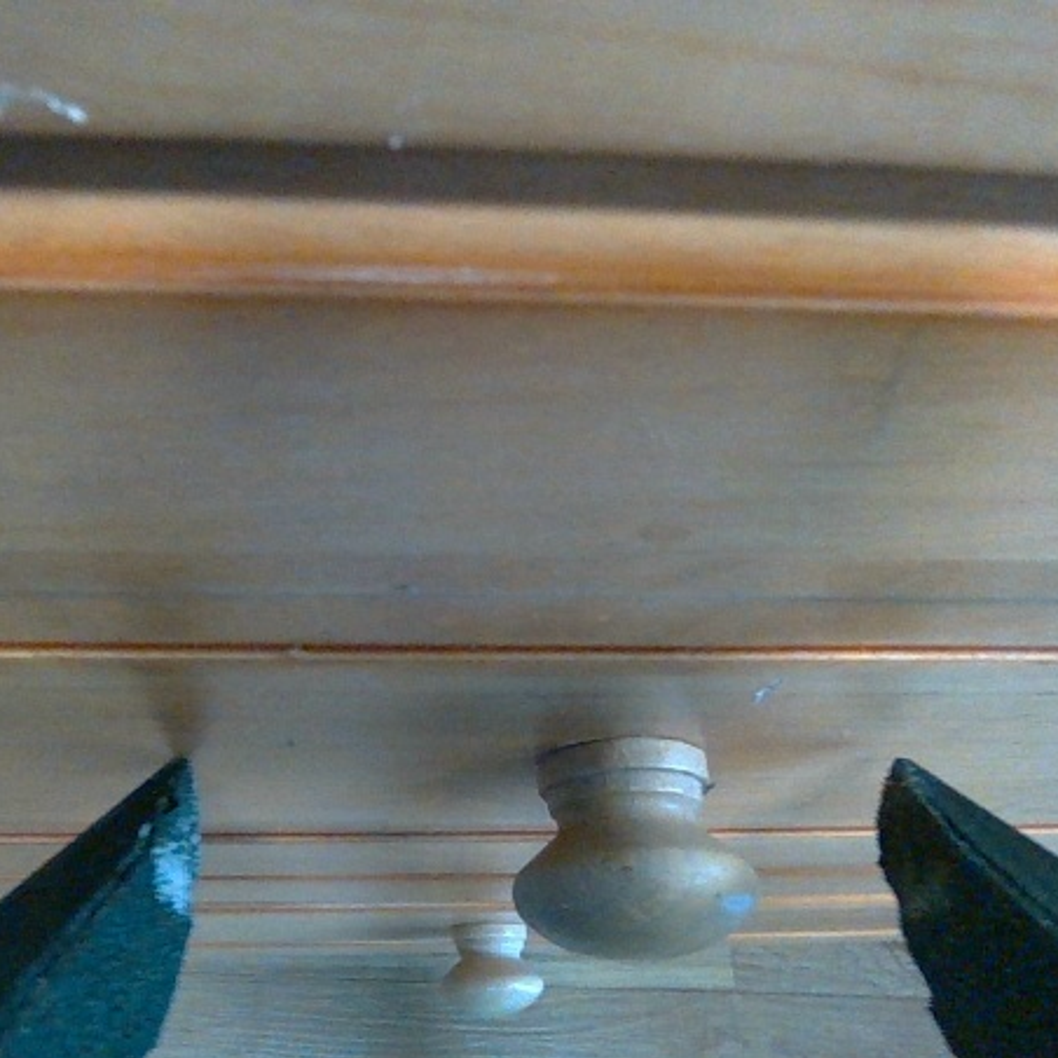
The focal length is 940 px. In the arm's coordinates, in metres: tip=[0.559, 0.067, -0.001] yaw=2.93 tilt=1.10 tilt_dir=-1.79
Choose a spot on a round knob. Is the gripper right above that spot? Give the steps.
Round knob: at (628, 883)
Going straight down, the gripper lands at: (519, 782)
Gap right in the picture ≈ 0.010 m
Gap up in the picture ≈ -0.011 m
Picture right, in the arm's axes = (cos(yaw), sin(yaw)) = (cos(2.93), sin(2.93)) = (-0.978, 0.210)
Picture up, in the arm's axes = (-sin(yaw), cos(yaw)) = (-0.210, -0.978)
Move = gap right · picture right + gap up · picture up = 0.010 · (-0.978, 0.210) + (-0.011) · (-0.210, -0.978) = (-0.007, 0.013) m
Target = tip + move = (0.559, 0.067) + (-0.007, 0.013) = (0.552, 0.080) m
Distance to move = √((-0.007)² + 0.013²) = 0.015 m
Lined up (within 0.02 m)? 0.015 < 0.02, so yes
